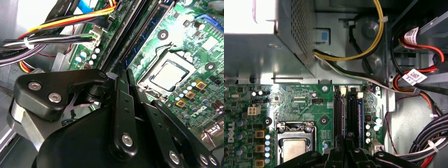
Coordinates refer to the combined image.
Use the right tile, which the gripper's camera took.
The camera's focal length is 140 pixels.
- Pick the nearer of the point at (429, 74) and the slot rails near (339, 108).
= point at (429, 74)
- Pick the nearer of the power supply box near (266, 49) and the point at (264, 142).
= power supply box near (266, 49)
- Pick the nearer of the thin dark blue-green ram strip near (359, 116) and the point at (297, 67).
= point at (297, 67)
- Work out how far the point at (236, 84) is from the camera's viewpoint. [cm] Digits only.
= 18.9
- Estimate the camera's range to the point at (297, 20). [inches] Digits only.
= 3.2
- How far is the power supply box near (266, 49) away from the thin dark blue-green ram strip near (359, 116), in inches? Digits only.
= 5.2
